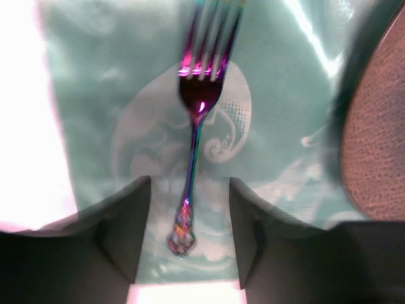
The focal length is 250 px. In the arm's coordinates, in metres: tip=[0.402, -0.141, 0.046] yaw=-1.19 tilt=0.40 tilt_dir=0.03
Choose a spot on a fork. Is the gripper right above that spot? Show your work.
Fork: pixel (195, 133)
Spot straight below the gripper: (184, 161)
Offset right in the image: about 0.008 m
Offset up in the image: about 0.022 m
Image right, in the arm's axes = (cos(yaw), sin(yaw)) = (cos(-1.19), sin(-1.19)) = (0.372, -0.928)
Image up, in the arm's axes = (-sin(yaw), cos(yaw)) = (0.928, 0.372)
Move = offset right * image right + offset up * image up = 0.008 * (0.372, -0.928) + 0.022 * (0.928, 0.372) = (0.023, 0.001) m
Goal = tip + move = (0.402, -0.141) + (0.023, 0.001) = (0.425, -0.140) m
Length of the move = sqrt(0.023^2 + 0.001^2) = 0.023 m
Lined up (within 0.02 m)? 0.023 >= 0.02, so no
